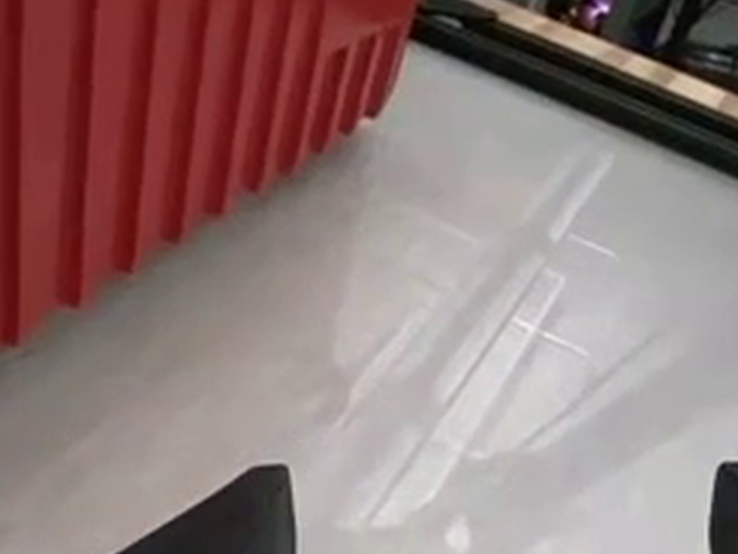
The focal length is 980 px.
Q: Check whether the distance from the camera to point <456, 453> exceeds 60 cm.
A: nope
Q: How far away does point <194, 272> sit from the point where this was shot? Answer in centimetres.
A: 47.3
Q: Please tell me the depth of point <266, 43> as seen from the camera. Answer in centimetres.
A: 44.4
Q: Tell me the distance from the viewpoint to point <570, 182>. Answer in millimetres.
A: 661
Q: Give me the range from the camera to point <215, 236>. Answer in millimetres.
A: 503
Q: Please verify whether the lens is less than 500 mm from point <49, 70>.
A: yep
